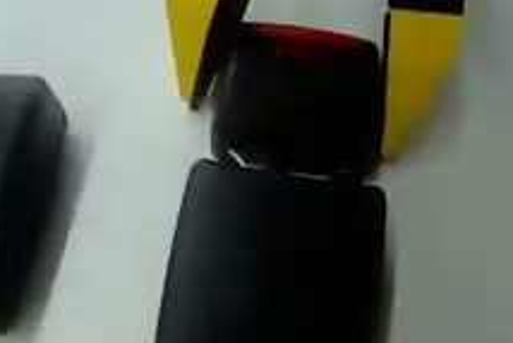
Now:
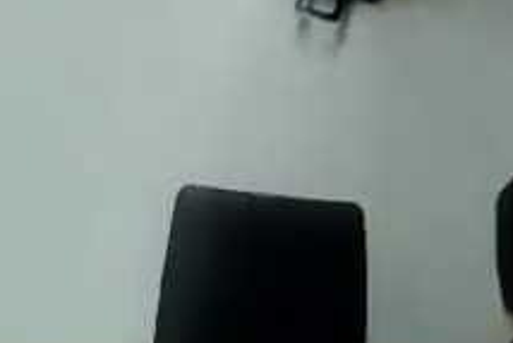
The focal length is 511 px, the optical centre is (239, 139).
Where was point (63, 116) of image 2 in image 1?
out of view
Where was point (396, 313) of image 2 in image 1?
[116, 176]
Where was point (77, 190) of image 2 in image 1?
out of view
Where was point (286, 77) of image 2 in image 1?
out of view
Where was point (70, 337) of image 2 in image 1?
out of view
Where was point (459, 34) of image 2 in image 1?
out of view
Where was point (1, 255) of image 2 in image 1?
out of view
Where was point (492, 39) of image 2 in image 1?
out of view
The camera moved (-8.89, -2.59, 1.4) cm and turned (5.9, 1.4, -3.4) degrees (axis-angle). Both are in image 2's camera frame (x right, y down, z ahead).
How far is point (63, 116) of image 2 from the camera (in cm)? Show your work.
Same point in image 1: out of view, so can't triangulate
Estimated depth ~ 17.8 cm
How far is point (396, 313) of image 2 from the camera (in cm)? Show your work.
Same point in image 1: (116, 176)
Lens distortion: too large to triangulate
Estimated depth ~ 13.9 cm
